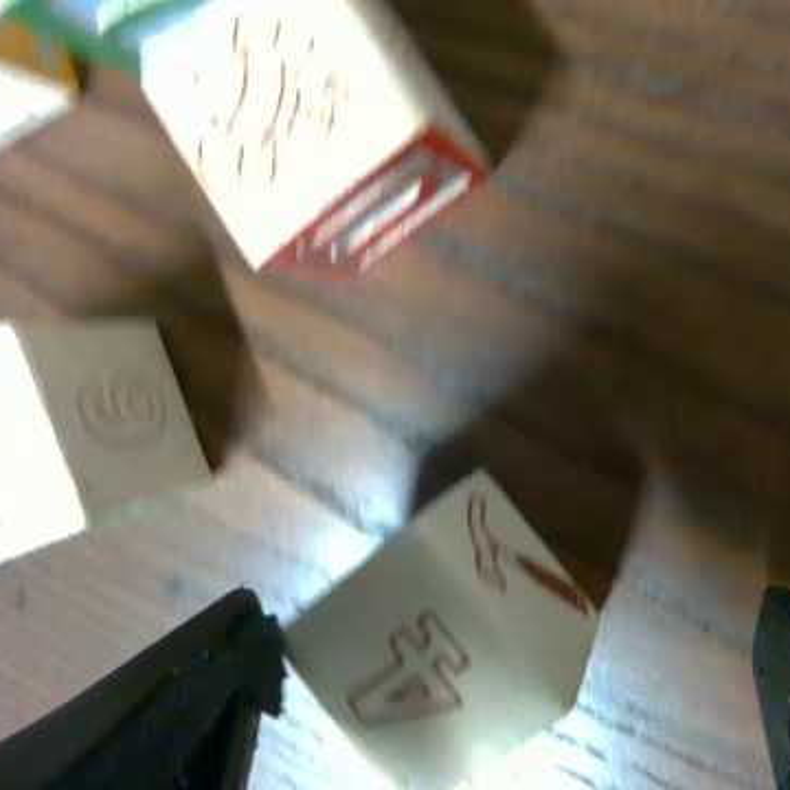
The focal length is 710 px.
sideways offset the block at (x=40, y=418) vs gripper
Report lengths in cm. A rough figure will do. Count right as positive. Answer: -7
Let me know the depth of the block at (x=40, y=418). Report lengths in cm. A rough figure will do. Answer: 10
